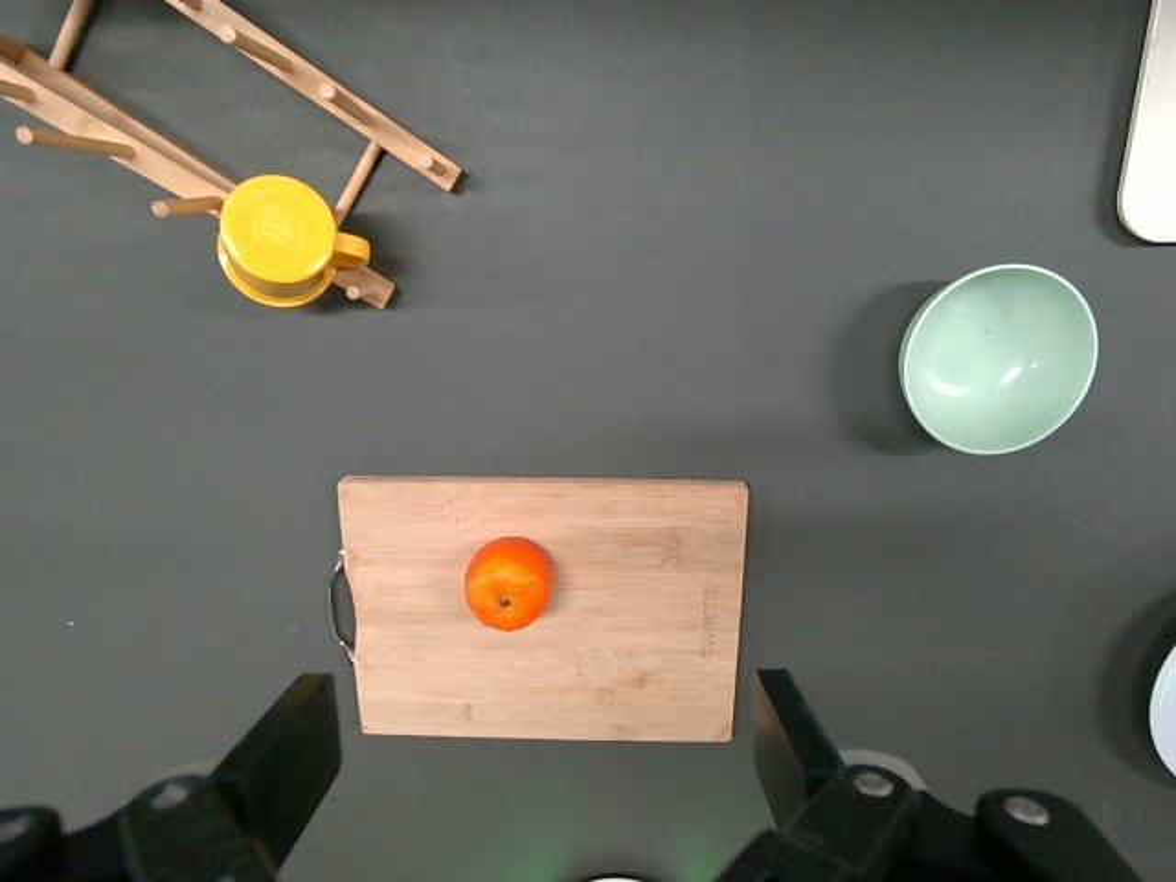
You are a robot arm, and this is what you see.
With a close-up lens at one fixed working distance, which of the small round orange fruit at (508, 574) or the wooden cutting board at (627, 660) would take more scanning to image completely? the wooden cutting board
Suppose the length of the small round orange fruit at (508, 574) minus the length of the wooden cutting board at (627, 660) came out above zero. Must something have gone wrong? yes
